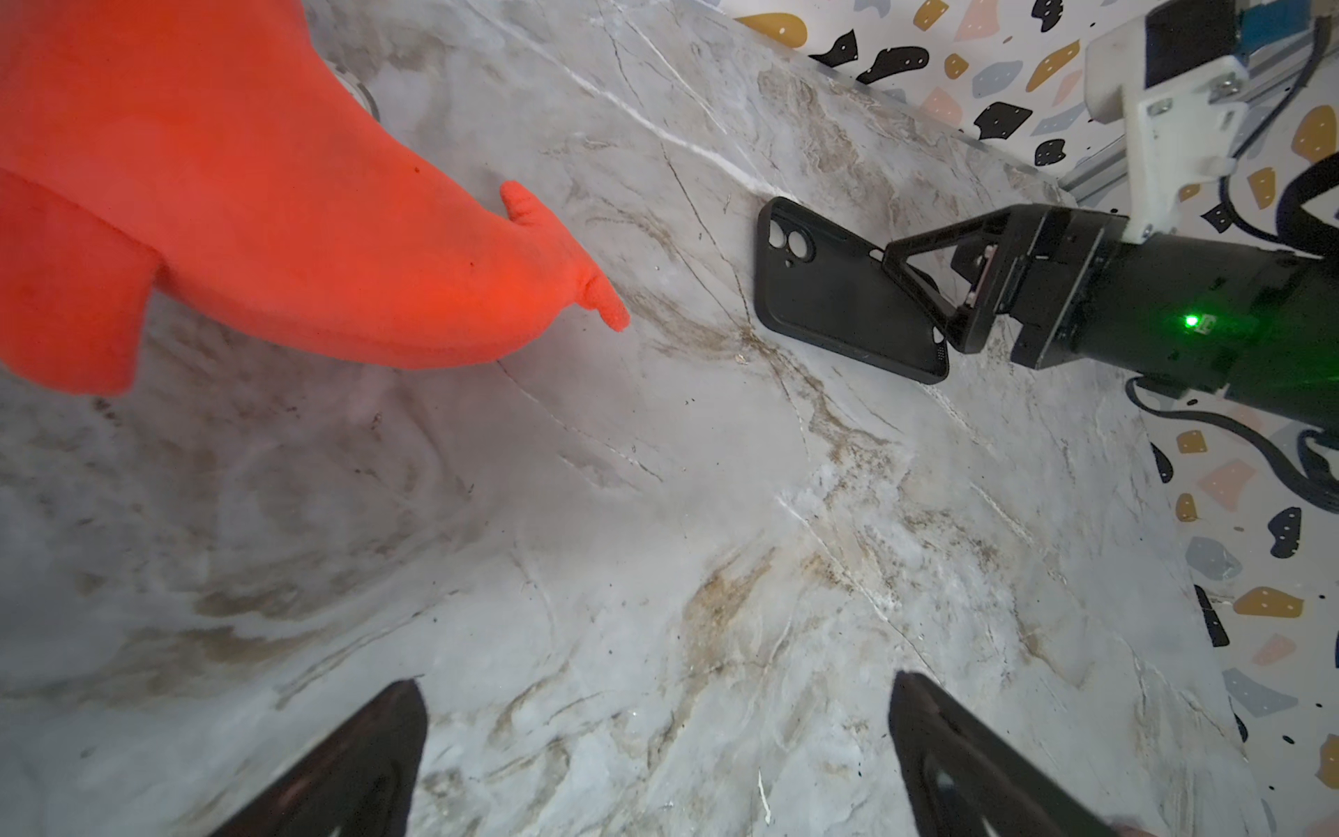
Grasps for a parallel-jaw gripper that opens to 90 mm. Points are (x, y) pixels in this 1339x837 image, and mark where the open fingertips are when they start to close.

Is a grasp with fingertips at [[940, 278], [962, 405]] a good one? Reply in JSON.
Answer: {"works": false, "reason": "misses"}

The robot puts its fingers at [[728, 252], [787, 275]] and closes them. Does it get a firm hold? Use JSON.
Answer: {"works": true}

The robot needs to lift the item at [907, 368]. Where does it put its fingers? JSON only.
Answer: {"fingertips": [[808, 204], [833, 276]]}

